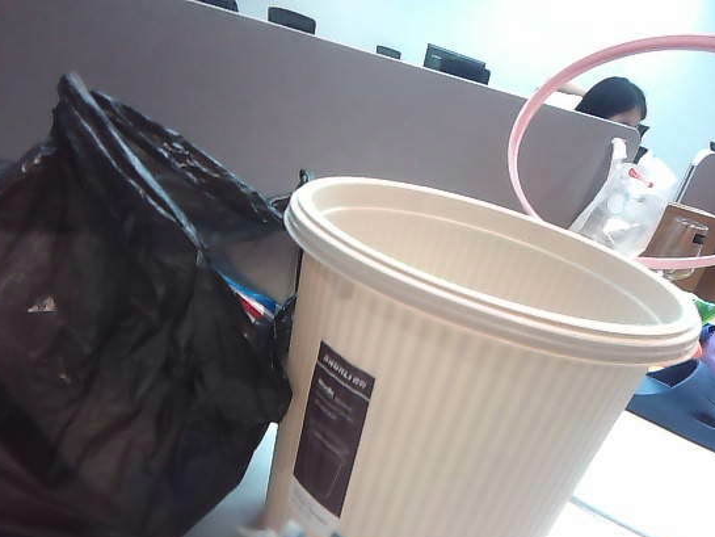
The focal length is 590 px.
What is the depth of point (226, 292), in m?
0.300
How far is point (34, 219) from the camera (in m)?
0.309
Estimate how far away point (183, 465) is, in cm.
34.9
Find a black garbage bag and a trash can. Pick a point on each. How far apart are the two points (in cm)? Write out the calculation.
Black garbage bag: at (116, 390), depth ≈ 31.5 cm
Trash can: at (474, 342), depth ≈ 27.2 cm
Offset in the image plane ≈ 18.4 cm
Depth offset = 31.5 - 27.2 = 4.3 cm
Straight-line distance = √(offset in the image plane² + depth offset²) = √(18.4² + 4.3²) = 18.9 cm
